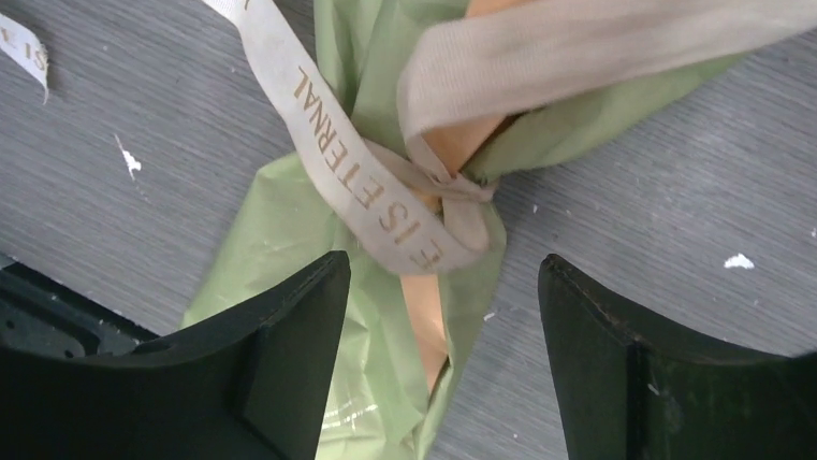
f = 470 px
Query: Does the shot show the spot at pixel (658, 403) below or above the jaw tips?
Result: below
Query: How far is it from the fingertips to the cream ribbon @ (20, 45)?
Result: around 0.228 meters
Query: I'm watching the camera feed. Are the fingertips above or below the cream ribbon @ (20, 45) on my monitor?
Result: below
